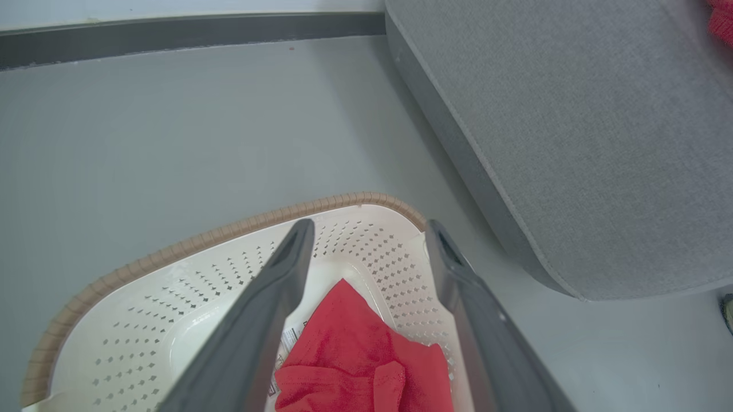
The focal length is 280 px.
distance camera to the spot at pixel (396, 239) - 0.29 metres
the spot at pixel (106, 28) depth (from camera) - 0.33 metres
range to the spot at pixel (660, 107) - 0.22 metres
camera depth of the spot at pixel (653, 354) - 0.52 metres
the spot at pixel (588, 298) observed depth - 0.34 metres
